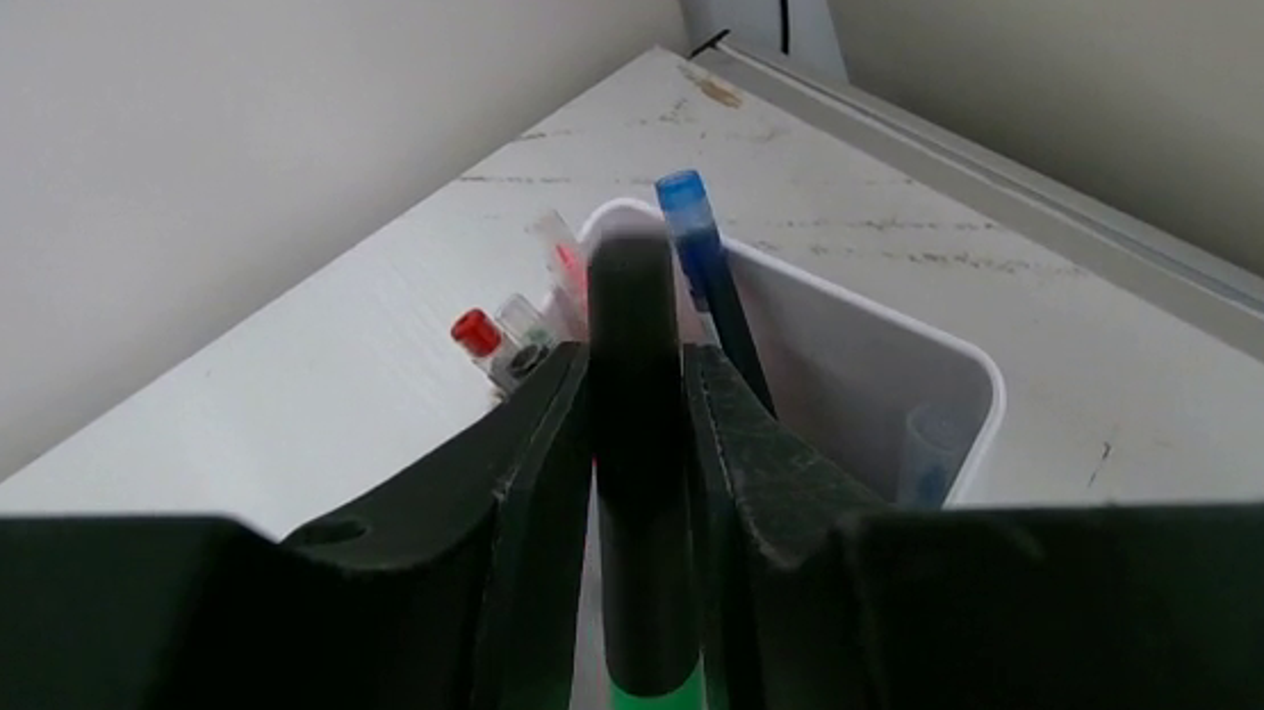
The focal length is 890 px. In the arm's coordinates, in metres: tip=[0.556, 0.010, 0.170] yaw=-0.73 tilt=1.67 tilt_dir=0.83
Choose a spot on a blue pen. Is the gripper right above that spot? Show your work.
Blue pen: pixel (682, 192)
Going straight down, the gripper lands at: (636, 357)
Gap right in the image ≈ 0.008 m
Gap up in the image ≈ 0.042 m
Image right, in the arm's axes = (cos(yaw), sin(yaw)) = (cos(-0.73), sin(-0.73)) = (0.745, -0.667)
Image up, in the arm's axes = (-sin(yaw), cos(yaw)) = (0.667, 0.745)
Move = gap right · image right + gap up · image up = 0.008 · (0.745, -0.667) + 0.042 · (0.667, 0.745) = (0.034, 0.026) m
Target = tip + move = (0.556, 0.010) + (0.034, 0.026) = (0.590, 0.036) m
Length of the move = √(0.034² + 0.026²) = 0.043 m
Lined up (within 0.02 m)? 0.043 ≥ 0.02, so no
